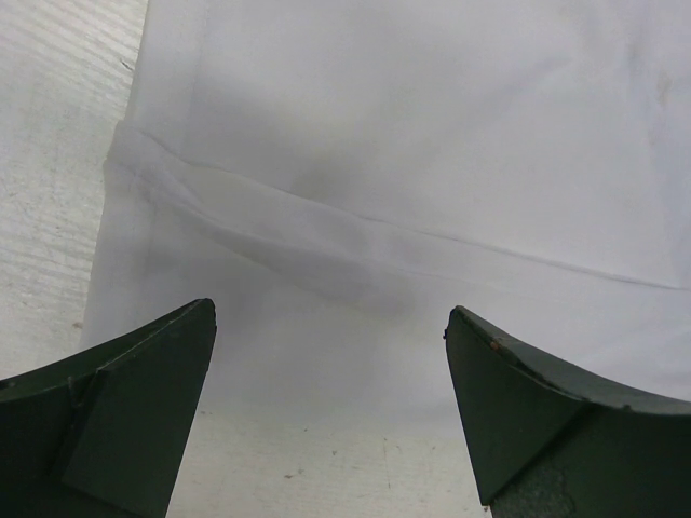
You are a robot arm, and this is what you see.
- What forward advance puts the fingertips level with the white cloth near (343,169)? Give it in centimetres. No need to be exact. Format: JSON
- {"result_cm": 6}
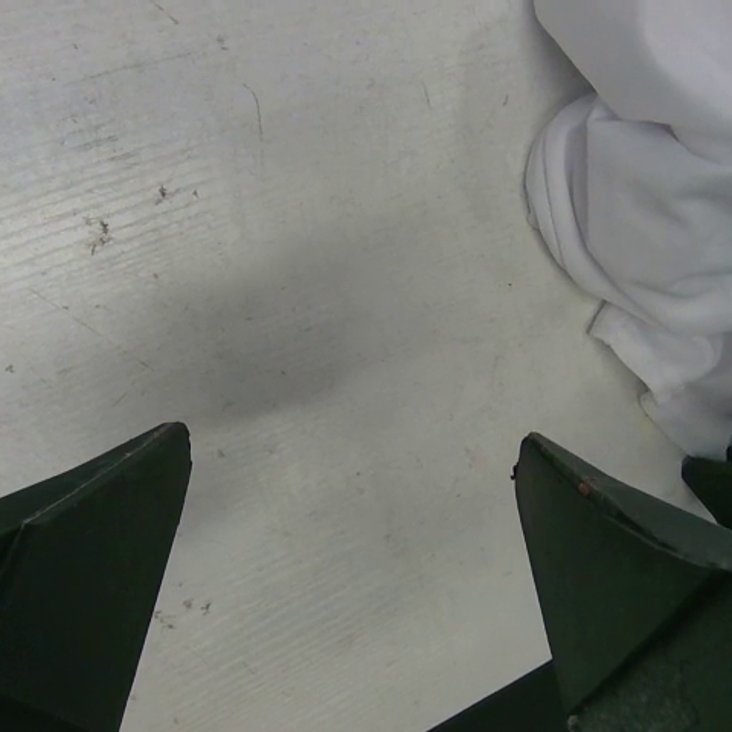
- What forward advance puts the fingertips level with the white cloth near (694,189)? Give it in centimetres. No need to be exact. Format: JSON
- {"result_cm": 9}
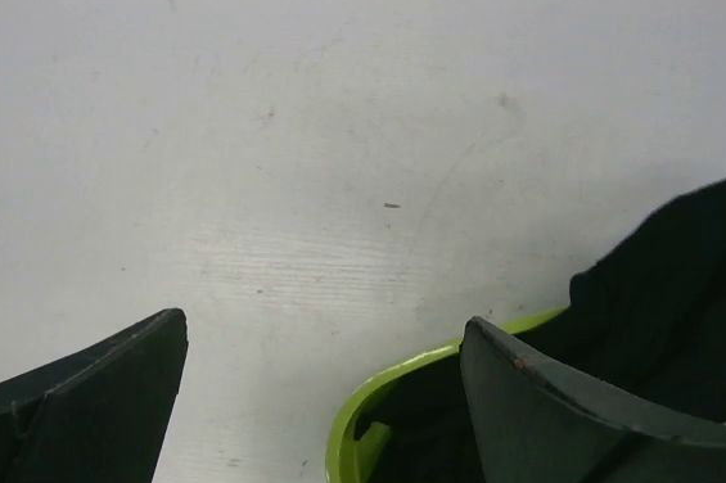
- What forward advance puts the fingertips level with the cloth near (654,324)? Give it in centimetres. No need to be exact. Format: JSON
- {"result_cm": 7}
